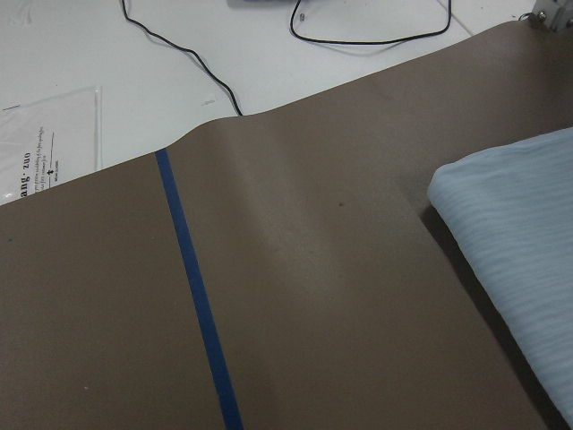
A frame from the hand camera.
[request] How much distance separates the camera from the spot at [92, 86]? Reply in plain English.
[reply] The image puts the spot at [92, 86] at a depth of 57.1 centimetres.
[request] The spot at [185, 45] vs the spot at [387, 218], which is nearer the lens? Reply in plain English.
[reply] For the spot at [185, 45] versus the spot at [387, 218], closer to the camera is the spot at [387, 218].
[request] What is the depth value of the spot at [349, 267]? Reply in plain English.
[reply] The spot at [349, 267] is at a depth of 28.7 centimetres.
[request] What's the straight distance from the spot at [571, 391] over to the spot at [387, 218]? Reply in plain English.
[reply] The vector from the spot at [571, 391] to the spot at [387, 218] has a length of 14.9 centimetres.
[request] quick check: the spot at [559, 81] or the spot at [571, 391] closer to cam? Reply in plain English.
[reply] Of the two, the spot at [559, 81] and the spot at [571, 391], the one nearest the camera is the spot at [571, 391].
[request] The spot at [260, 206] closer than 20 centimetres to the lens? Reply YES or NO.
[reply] NO
